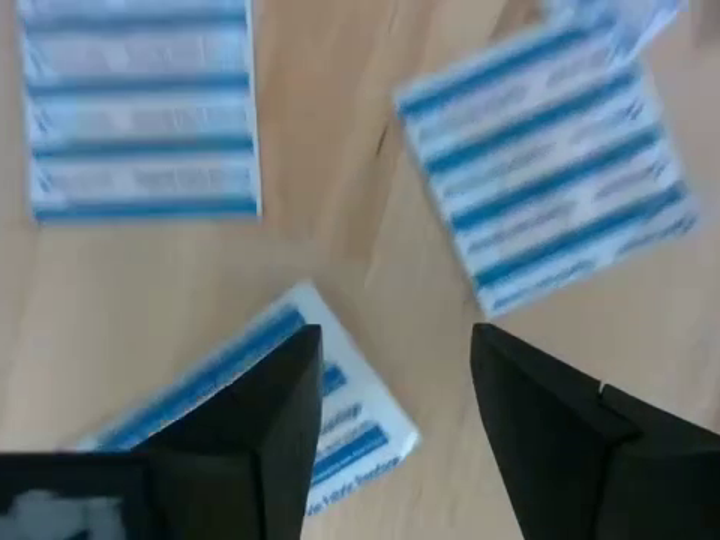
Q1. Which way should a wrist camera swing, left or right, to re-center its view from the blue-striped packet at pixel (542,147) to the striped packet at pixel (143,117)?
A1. Left.

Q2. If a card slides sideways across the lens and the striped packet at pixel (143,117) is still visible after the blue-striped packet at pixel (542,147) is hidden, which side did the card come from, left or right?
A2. Right.

